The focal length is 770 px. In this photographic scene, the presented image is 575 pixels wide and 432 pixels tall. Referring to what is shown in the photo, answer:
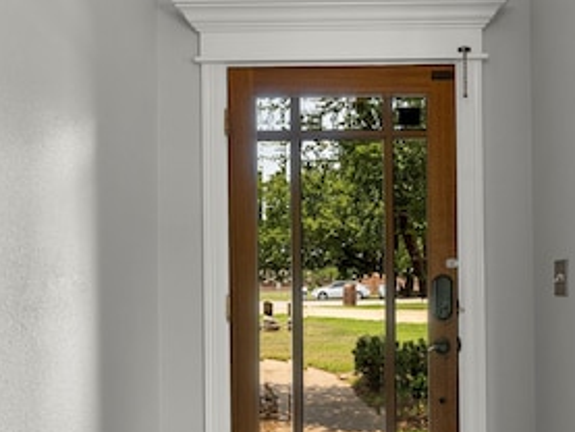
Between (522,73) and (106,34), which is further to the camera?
(522,73)

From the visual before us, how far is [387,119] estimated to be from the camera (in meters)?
3.26

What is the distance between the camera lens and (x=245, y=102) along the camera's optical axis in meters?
3.32

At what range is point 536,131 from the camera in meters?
3.12

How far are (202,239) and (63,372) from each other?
4.05ft

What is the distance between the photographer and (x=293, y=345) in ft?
10.6

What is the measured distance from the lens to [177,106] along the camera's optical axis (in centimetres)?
334

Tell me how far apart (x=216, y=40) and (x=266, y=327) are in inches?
48.2

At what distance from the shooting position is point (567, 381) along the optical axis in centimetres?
267

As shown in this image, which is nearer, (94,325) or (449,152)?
(94,325)

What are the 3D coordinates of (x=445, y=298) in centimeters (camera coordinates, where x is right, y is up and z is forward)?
(67, -35, 317)

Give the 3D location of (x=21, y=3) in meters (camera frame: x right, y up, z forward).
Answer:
(-0.64, 0.51, 1.96)

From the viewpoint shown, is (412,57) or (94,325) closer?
(94,325)

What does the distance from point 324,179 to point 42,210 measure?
4.87ft

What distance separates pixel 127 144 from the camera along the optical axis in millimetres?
2845

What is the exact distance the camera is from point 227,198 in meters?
3.28

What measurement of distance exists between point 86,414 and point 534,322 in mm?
1834

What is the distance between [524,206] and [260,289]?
1.17m

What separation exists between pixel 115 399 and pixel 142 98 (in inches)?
46.4

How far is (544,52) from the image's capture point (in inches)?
119

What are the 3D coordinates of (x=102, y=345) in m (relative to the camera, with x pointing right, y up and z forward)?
(-0.59, -0.42, 2.48)
